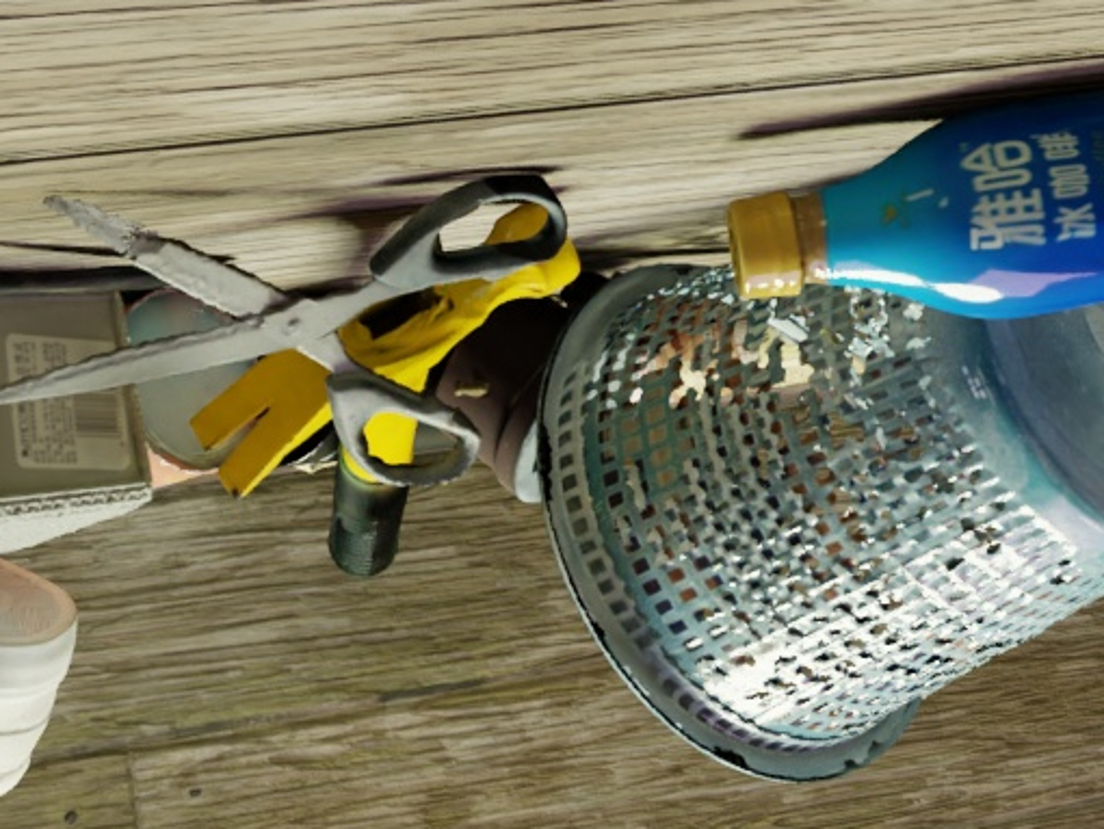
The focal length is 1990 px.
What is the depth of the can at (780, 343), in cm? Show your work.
Edges: (654, 347), (901, 350)
Physical size: about 11.7 cm
Size in the image = sqrt((901 - 654)^2 + (350 - 347)^2) = 247 px
Distance from the camera = focal length * physical size / size in the image = 1990 * 11.7 / 247 = 94.3 cm
